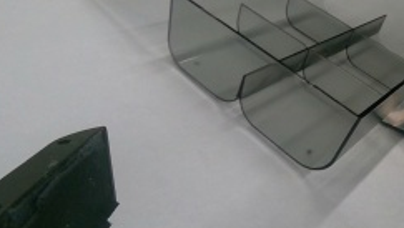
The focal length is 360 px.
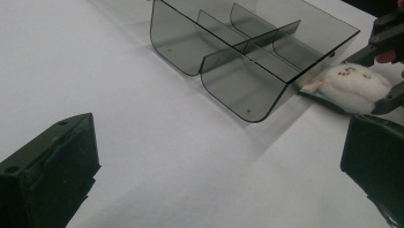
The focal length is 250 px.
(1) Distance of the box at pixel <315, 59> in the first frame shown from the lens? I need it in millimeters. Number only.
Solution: 232
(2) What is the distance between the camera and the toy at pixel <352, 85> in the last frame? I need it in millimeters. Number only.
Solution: 212
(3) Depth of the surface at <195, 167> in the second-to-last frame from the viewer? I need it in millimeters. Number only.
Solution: 171
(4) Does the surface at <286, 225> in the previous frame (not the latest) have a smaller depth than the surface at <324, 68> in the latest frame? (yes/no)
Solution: yes
